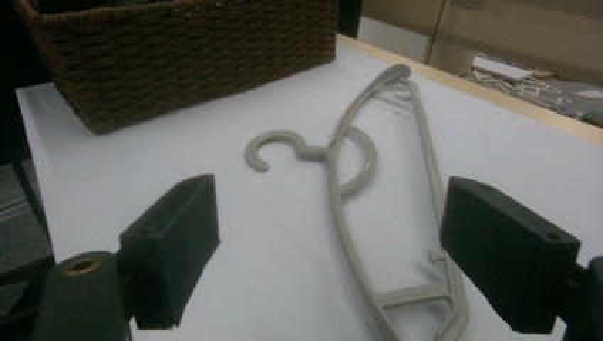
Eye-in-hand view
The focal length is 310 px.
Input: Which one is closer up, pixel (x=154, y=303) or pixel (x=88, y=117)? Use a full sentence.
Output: Out of pixel (x=154, y=303) and pixel (x=88, y=117), closest to the camera is pixel (x=154, y=303).
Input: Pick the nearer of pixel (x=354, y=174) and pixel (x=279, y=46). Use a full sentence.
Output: Between pixel (x=354, y=174) and pixel (x=279, y=46), the lens is nearest to pixel (x=354, y=174).
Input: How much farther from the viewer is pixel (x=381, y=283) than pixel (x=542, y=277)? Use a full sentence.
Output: Depth-wise, pixel (x=381, y=283) exceeds pixel (x=542, y=277) by 14.9 cm.
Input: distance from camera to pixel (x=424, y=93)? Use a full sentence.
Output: From where the picture was taken, pixel (x=424, y=93) is about 43.5 cm away.
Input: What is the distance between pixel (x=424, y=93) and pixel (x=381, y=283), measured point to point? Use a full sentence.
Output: In the real scene, pixel (x=424, y=93) and pixel (x=381, y=283) are separated by 31.3 cm, point to point.
